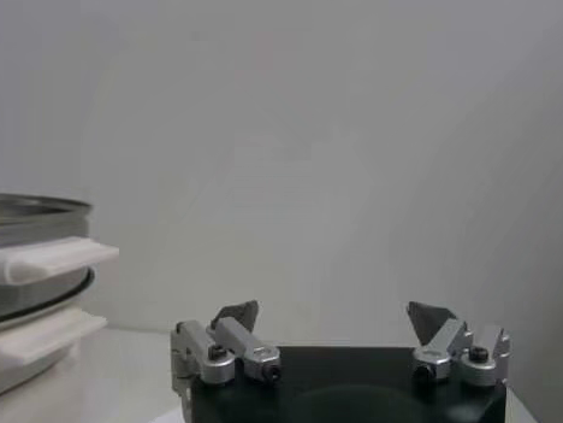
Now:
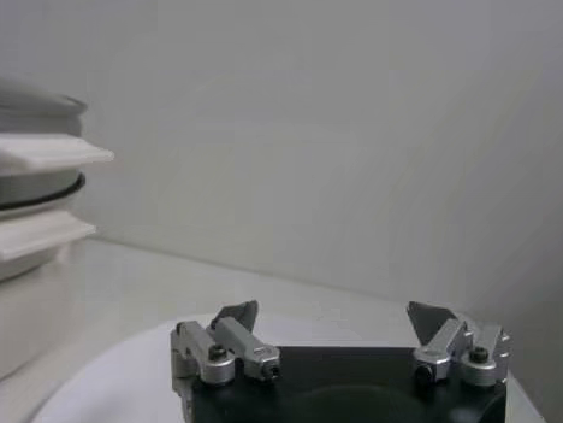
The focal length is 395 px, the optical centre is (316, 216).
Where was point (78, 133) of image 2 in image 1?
[86, 233]
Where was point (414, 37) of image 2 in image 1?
[383, 102]
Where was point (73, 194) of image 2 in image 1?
[84, 291]
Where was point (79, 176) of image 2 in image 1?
[88, 273]
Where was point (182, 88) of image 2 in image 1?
[177, 174]
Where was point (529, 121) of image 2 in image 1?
[502, 161]
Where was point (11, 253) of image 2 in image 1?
[30, 356]
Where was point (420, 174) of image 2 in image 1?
[409, 224]
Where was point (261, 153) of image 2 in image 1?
[257, 224]
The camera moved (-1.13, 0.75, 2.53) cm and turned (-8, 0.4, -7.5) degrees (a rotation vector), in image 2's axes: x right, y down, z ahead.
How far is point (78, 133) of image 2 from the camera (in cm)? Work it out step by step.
In image 1: (86, 233)
Lens distortion: small
Corrected for the turn = (86, 233) rotated by (8, -0.4, 7.5) degrees = (84, 147)
Shift in y = 147 - 133 = 14 px
Pixels from centre = 147 - 216 = -69 px
Depth = (focal length * move down - pixels from centre * move ahead) / shift = (395 * 0.75 - (-69) * 2.53) / 14 = (296.25 - (-174.57)) / 14 = 470.82 / 14 = 33.6 cm
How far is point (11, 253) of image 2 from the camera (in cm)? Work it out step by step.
In image 1: (30, 356)
Lens distortion: small
Corrected for the turn = (30, 356) rotated by (8, -0.4, 7.5) degrees = (23, 260)
Shift in x = 23 - 11 = 12 px
Pixels from centre = 23 - 316 = -293 px
Depth = (focal length * move right - pixels from centre * move ahead) / shift = (395 * (-1.13) - (-293) * 2.53) / 12 = (-446.35 - (-741.29)) / 12 = 294.94 / 12 = 24.6 cm
